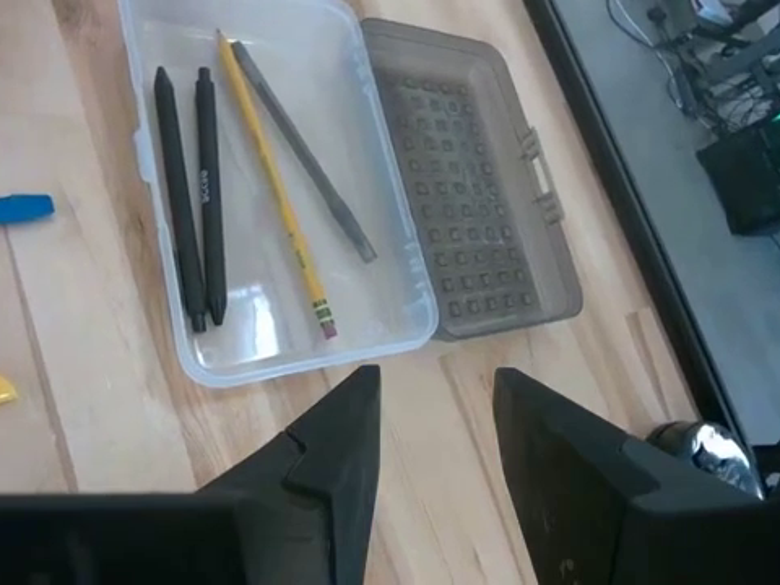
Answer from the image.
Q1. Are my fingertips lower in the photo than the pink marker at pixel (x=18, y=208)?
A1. Yes.

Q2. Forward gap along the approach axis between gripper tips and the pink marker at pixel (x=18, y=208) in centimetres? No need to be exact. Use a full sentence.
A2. Projected onto the approach axis, the distance from the fingertips to the pink marker at pixel (x=18, y=208) comes to 13 centimetres.

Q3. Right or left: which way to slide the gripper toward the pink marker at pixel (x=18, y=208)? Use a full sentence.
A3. Relative to the gripper, the pink marker at pixel (x=18, y=208) is on the left.

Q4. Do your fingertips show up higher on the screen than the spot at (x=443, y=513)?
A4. Yes.

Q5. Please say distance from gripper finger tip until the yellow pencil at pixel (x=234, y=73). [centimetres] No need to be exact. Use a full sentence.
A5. From the fingertips, the distance to the yellow pencil at pixel (x=234, y=73) comes to 26 centimetres.

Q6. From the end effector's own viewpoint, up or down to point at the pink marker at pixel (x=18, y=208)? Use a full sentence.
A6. Pointing the TCP at the pink marker at pixel (x=18, y=208) means moving it in the image up.

